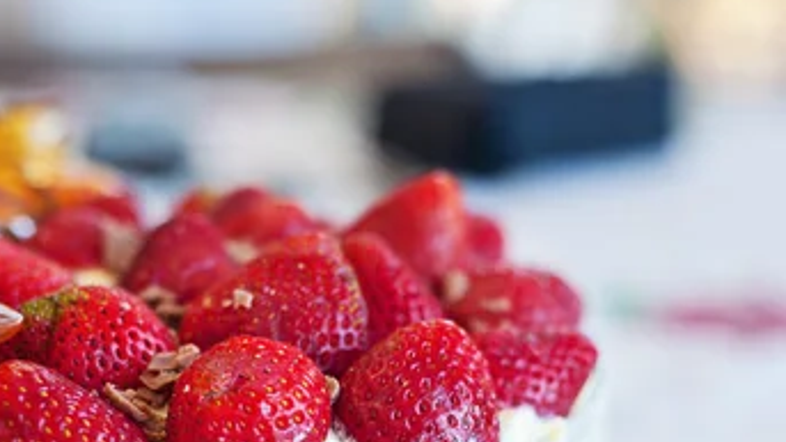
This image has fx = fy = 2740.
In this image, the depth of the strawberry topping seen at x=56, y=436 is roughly 52 cm.
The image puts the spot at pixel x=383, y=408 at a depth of 55 cm.
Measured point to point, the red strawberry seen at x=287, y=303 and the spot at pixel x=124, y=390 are 4 cm apart.
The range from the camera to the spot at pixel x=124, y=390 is 56 cm.
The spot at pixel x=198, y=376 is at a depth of 54 cm.
